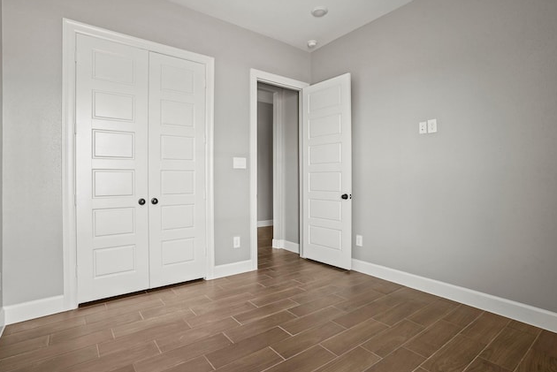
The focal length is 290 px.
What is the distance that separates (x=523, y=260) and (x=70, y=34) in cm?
416

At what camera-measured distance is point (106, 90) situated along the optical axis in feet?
8.70

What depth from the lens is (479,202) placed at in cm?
253

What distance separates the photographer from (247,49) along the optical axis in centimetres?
357

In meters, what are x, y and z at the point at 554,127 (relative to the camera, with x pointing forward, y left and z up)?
(2.13, -2.03, 0.43)

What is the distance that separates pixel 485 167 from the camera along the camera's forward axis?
2481 millimetres

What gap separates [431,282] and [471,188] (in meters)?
0.99

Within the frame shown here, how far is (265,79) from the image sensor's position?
3.72 m

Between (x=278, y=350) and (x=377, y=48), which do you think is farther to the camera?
(x=377, y=48)

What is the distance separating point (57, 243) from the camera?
245 centimetres

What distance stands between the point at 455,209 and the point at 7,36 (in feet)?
13.2

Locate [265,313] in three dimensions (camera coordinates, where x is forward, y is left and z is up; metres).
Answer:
(2.43, 0.11, -1.06)

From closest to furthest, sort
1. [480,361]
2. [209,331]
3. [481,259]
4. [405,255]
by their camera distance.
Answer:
[480,361], [209,331], [481,259], [405,255]

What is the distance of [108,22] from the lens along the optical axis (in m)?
2.67

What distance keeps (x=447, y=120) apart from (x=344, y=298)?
194cm

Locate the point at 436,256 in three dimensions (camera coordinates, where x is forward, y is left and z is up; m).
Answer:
(2.84, -1.54, -0.69)

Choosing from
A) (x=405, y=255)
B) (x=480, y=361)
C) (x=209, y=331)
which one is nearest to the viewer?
(x=480, y=361)

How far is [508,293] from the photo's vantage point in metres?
2.36

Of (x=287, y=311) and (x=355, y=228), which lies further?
(x=355, y=228)

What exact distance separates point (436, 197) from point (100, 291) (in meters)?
3.26

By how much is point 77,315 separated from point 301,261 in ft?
8.29

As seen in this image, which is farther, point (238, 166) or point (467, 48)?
point (238, 166)

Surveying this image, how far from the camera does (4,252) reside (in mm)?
2248
